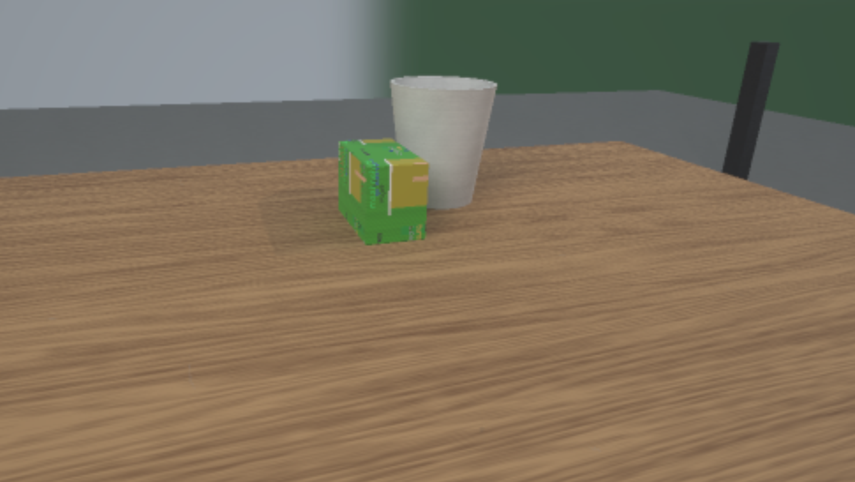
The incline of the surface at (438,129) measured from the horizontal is 82°.
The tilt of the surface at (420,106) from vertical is 8°.
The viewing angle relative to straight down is 68°.
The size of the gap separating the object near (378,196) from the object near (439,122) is 0.01 metres.
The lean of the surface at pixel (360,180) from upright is 0°.
